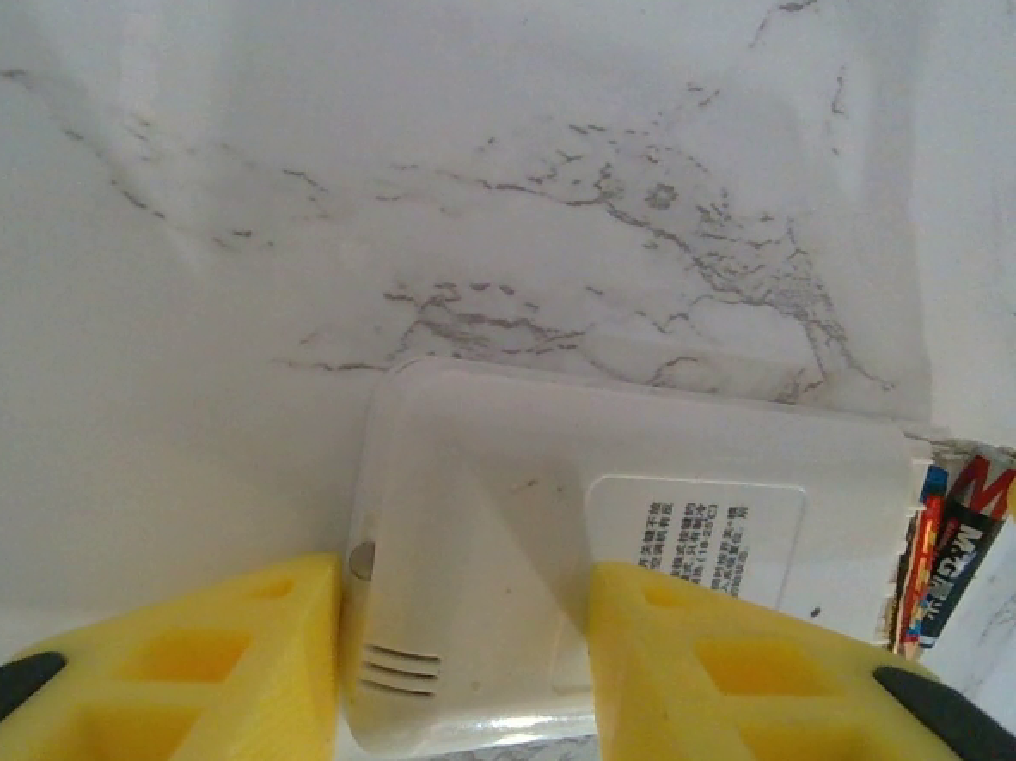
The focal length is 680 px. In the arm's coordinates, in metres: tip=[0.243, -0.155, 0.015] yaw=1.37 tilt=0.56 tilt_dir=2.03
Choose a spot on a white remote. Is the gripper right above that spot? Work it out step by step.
White remote: at (604, 464)
Spot straight below the gripper: (470, 593)
Offset right in the picture ≈ 0.014 m
Offset up in the picture ≈ 0.020 m
Picture right, in the arm's axes = (cos(yaw), sin(yaw)) = (cos(1.37), sin(1.37)) = (0.199, 0.980)
Picture up, in the arm's axes = (-sin(yaw), cos(yaw)) = (-0.980, 0.199)
Move = offset right * picture right + offset up * picture up = 0.014 * (0.199, 0.980) + 0.020 * (-0.980, 0.199) = (-0.017, 0.018) m
Target = tip + move = (0.243, -0.155) + (-0.017, 0.018) = (0.226, -0.137) m
Length of the move = sqrt((-0.017)^2 + 0.018^2) = 0.025 m
Lined up (within 0.02 m)? 0.025 >= 0.02, so no
